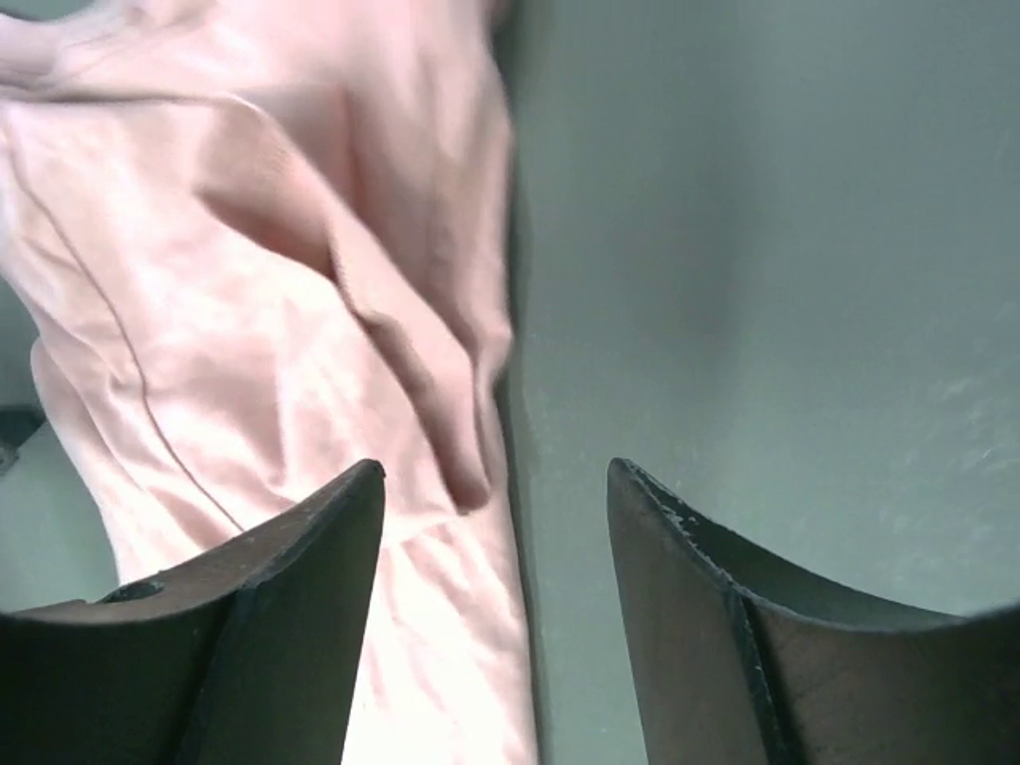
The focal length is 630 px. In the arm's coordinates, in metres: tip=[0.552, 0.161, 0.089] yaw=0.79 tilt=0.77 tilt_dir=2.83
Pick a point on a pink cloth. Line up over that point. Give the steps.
Pink cloth: at (252, 198)
Going straight down, the gripper lands at: (569, 416)
Offset right in the picture ≈ -0.097 m
Offset up in the picture ≈ 0.068 m
Picture right, in the arm's axes = (cos(yaw), sin(yaw)) = (cos(0.79), sin(0.79)) = (0.704, 0.710)
Picture up, in the arm's axes = (-sin(yaw), cos(yaw)) = (-0.710, 0.704)
Move = offset right × picture right + offset up × picture up = -0.097 × (0.704, 0.710) + 0.068 × (-0.710, 0.704) = (-0.117, -0.021) m
New position = tip + move = (0.552, 0.161) + (-0.117, -0.021) = (0.435, 0.140) m
Length of the move = √((-0.117)² + (-0.021)²) = 0.119 m
Lined up to begin with (within 0.02 m)? 0.119 ≥ 0.02, so no
